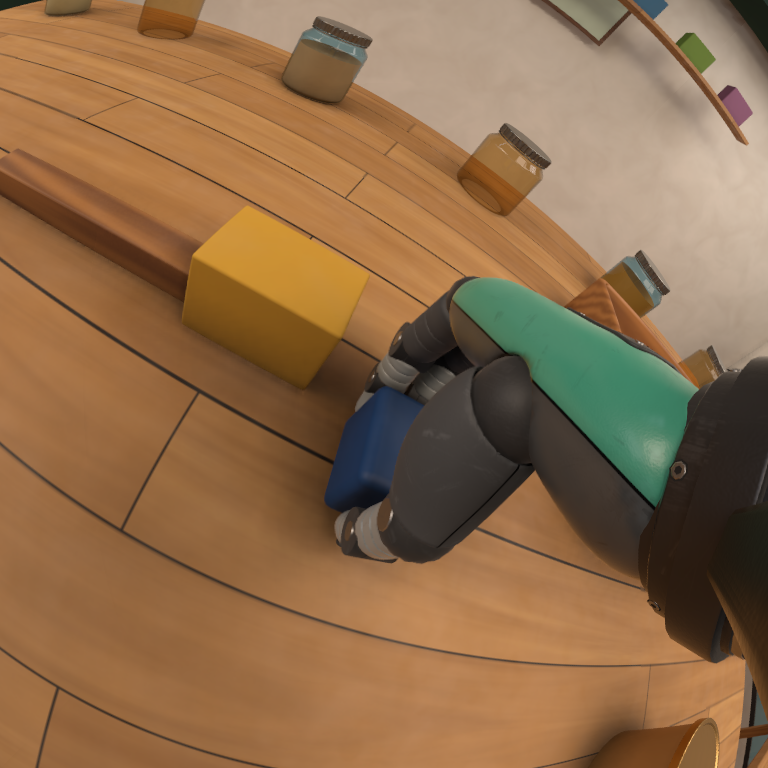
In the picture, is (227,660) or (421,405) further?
(421,405)

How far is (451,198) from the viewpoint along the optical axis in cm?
51.4

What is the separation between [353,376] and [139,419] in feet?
0.465

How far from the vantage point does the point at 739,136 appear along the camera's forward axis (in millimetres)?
1317

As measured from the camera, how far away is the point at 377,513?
139 millimetres

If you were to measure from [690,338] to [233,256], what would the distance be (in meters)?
4.294

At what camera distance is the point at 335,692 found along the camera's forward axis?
0.502 feet

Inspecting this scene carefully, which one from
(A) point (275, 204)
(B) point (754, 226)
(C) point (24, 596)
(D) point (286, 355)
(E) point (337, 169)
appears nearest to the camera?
(C) point (24, 596)

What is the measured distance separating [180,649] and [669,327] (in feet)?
13.636

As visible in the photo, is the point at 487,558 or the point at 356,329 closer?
the point at 487,558

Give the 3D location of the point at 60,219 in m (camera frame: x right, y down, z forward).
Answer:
(-0.222, -0.113, 0.179)

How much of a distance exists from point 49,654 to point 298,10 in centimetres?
332.8

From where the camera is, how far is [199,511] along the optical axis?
0.557 feet

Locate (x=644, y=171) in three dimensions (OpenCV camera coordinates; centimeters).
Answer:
(196.7, -160.5, 210.7)

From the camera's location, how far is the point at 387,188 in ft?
1.408

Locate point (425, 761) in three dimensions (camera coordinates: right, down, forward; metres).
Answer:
(0.024, 0.223, 0.146)

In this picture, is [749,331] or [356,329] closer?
[356,329]

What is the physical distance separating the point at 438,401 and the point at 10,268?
0.911ft

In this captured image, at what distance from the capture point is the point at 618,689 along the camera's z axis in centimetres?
23.5

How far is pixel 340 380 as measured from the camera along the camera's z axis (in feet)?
0.835

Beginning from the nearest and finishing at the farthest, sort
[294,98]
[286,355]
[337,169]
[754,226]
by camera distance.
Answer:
[286,355]
[337,169]
[294,98]
[754,226]

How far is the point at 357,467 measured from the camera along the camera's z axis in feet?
0.567

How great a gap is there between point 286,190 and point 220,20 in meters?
3.303
